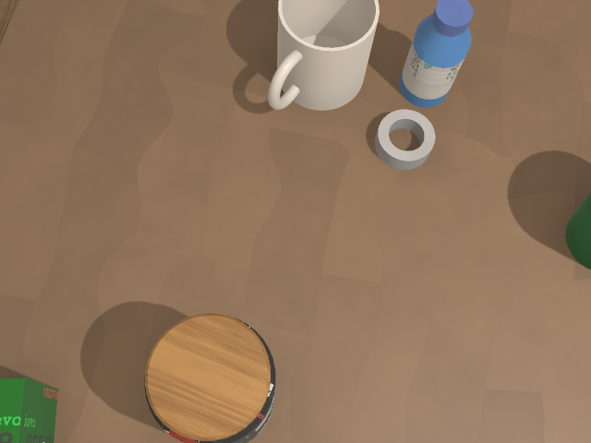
please estimate depth for the surface at (350, 50)
A. 112 centimeters B. 54 centimeters C. 26 centimeters

B

Need depth of the mug at (318, 65) from the camera.
A. 85 centimeters B. 37 centimeters C. 56 centimeters D. 24 centimeters

C

Tell me how much more distant the bottle at (437, 53) is than the surface at (226, 383).
A. 14 centimeters B. 5 centimeters C. 8 centimeters D. 24 centimeters

A

The surface at (250, 169) — depth?
A. 43 centimeters B. 61 centimeters C. 85 centimeters D. 120 centimeters

B

How far away from the viewer does the jar at (211, 380) sit?
A. 42 centimeters B. 22 centimeters

A

